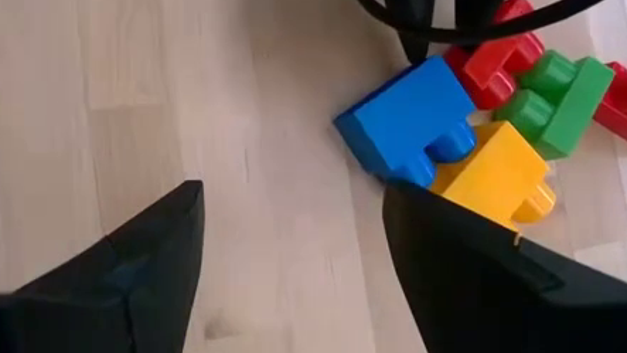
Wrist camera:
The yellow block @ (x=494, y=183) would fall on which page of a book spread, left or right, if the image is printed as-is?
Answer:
Right
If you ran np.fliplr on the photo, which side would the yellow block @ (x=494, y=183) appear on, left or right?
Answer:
Left
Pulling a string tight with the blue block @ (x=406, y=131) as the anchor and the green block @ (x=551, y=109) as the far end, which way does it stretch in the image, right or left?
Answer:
Right
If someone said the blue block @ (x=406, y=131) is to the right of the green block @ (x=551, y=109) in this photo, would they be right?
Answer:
No
